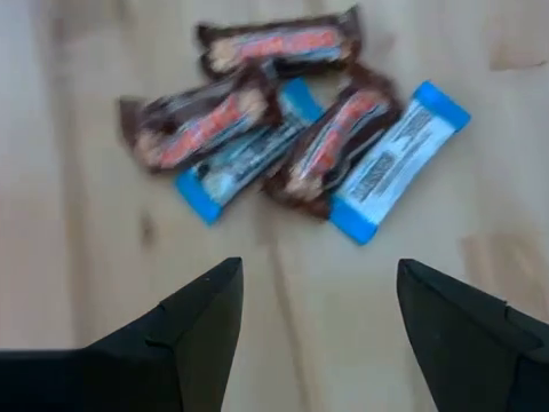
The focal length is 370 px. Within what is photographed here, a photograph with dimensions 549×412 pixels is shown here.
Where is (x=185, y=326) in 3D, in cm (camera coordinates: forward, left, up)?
(6.6, 1.6, -2.1)

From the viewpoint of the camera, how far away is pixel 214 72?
0.21 meters

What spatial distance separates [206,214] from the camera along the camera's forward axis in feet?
0.69

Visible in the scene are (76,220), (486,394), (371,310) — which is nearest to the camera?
(486,394)

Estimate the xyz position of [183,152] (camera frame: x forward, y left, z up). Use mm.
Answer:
(207, 50, 29)

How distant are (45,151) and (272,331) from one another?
0.564 ft

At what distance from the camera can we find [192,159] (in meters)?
0.21

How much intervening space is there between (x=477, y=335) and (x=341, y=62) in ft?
0.59

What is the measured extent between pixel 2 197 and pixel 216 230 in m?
0.13

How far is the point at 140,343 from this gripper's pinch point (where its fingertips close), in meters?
0.06

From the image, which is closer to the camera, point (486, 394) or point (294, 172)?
point (486, 394)

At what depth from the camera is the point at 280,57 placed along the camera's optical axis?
0.688ft

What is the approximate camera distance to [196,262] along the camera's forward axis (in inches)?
8.23

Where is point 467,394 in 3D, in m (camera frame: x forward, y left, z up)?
(0.071, -0.038, -0.037)

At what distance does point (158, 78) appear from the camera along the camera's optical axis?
22.9 centimetres

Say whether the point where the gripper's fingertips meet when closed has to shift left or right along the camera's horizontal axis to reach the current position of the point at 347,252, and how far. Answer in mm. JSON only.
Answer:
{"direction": "right", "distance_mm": 26}

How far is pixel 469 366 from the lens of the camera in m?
0.07

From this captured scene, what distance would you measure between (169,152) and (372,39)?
0.14 meters

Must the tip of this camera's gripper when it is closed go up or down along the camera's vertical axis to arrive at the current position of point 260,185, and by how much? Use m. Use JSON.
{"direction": "up", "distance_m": 0.031}

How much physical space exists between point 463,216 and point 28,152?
0.847 feet

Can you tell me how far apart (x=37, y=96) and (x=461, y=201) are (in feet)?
0.86

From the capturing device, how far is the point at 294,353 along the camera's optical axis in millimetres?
197

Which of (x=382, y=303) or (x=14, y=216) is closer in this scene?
(x=382, y=303)

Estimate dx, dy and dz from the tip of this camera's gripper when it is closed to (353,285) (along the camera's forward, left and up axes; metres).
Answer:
(0.092, -0.029, -0.023)

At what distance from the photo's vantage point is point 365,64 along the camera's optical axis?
220mm

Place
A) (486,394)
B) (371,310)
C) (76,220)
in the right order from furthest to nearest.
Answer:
(76,220), (371,310), (486,394)
